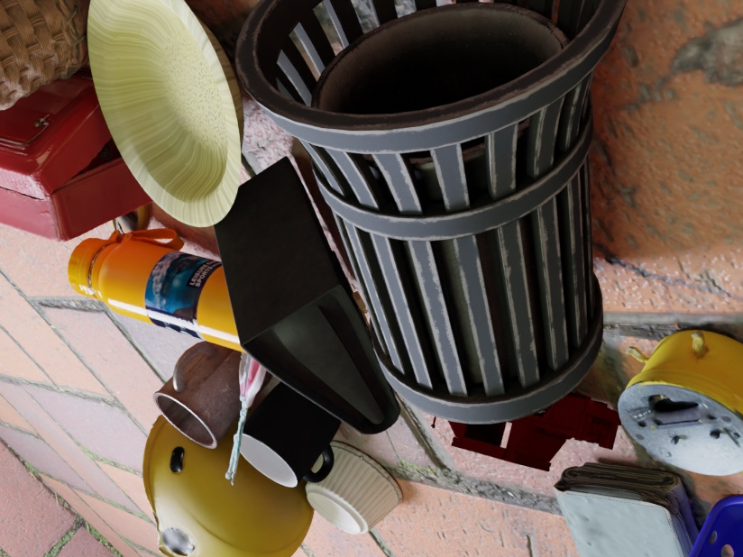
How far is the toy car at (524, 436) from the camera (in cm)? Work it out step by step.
Edges: (459, 448), (616, 411)
Actual span parallel to the image plane ≈ 12.3 cm
Span in the image = √((616 - 459)² + (448 - 411)²) = 161 px
Focal length ≈ 830 px
Depth = focal length · actual span / span in the image = 830 · 12.3 / 161 = 63.4 cm
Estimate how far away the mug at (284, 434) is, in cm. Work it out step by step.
Edges: (311, 401), (261, 473)
Actual span parallel to the image plane ≈ 9.5 cm
Span in the image = √((311 - 261)² + (473 - 401)²) = 88 px
Depth = focal length · actual span / span in the image = 830 · 9.5 / 88 = 89.6 cm
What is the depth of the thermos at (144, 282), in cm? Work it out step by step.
Edges: (67, 265), (234, 317)
Actual span parallel to the image plane ≈ 16.8 cm
Span in the image = √((234 - 67)² + (317 - 265)²) = 175 px
Depth = focal length · actual span / span in the image = 830 · 16.8 / 175 = 79.7 cm
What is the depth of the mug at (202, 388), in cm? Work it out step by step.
Edges: (203, 341), (203, 447)
Actual span parallel to the image plane ≈ 11.7 cm
Span in the image = 447 - 341 = 106 px
Depth = focal length · actual span / span in the image = 830 · 11.7 / 106 = 91.6 cm
